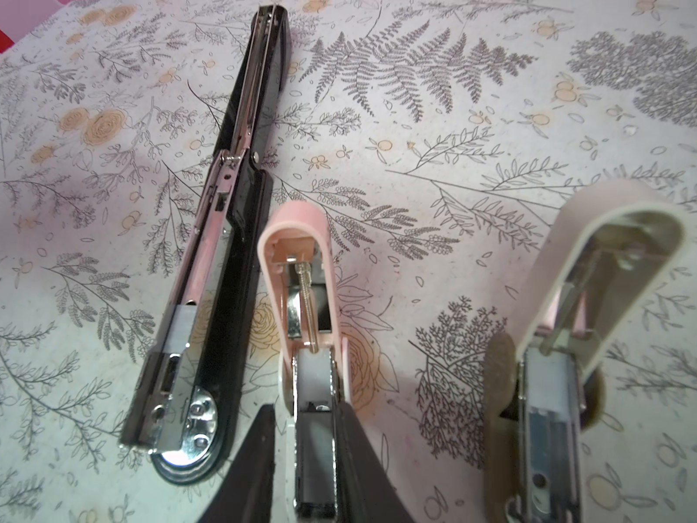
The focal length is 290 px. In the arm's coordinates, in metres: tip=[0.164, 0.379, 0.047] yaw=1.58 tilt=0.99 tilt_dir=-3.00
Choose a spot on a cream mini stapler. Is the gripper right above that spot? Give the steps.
Cream mini stapler: pixel (616, 240)
Going straight down, the gripper lands at: (310, 422)
Gap right in the image ≈ 0.087 m
Gap up in the image ≈ 0.037 m
Image right, in the arm's axes = (cos(yaw), sin(yaw)) = (cos(1.58), sin(1.58)) = (-0.009, 1.000)
Image up, in the arm's axes = (-sin(yaw), cos(yaw)) = (-1.000, -0.009)
Move = gap right × image right + gap up × image up = 0.087 × (-0.009, 1.000) + 0.037 × (-1.000, -0.009) = (-0.038, 0.087) m
New position = tip + move = (0.164, 0.379) + (-0.038, 0.087) = (0.126, 0.466) m
Distance to move = √((-0.038)² + 0.087²) = 0.095 m
Lined up (within 0.02 m)? 0.095 ≥ 0.02, so no
